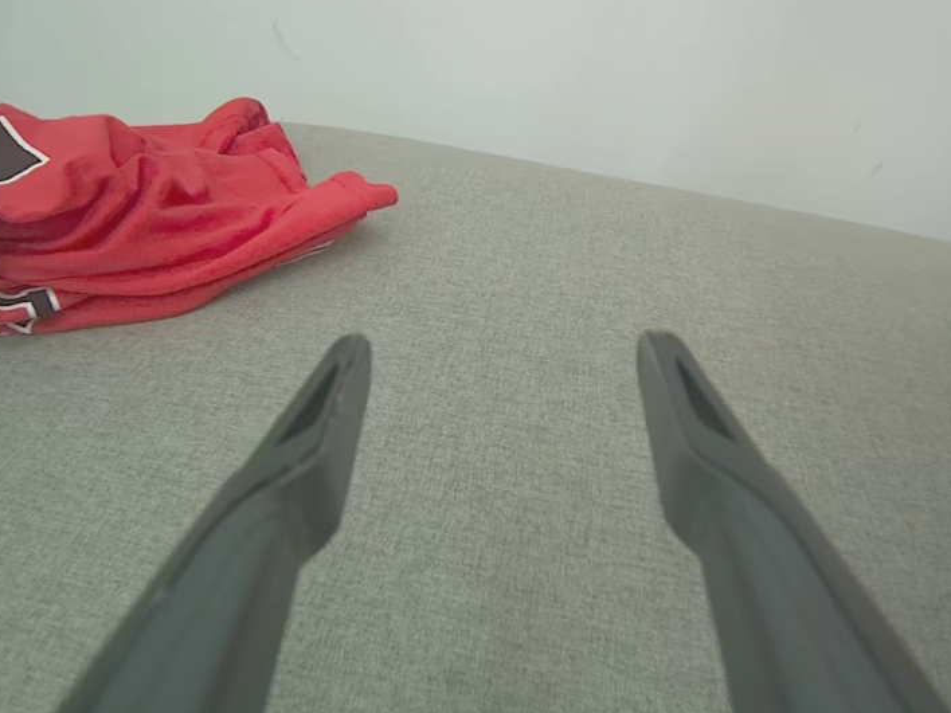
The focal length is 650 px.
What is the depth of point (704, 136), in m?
0.612
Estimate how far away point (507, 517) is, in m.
0.213
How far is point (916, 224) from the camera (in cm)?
62.3
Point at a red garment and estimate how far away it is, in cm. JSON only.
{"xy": [44, 224], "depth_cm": 24.1}
